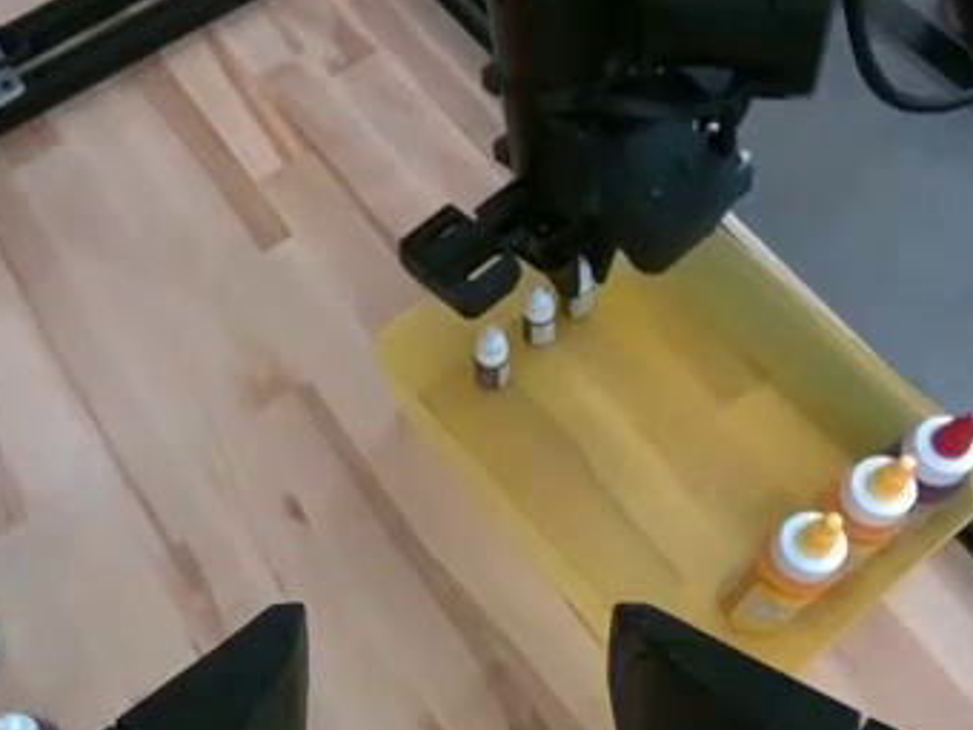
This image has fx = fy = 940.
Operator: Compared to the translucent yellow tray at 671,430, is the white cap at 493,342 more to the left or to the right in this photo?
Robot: left
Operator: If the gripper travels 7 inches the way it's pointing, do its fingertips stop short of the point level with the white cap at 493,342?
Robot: yes
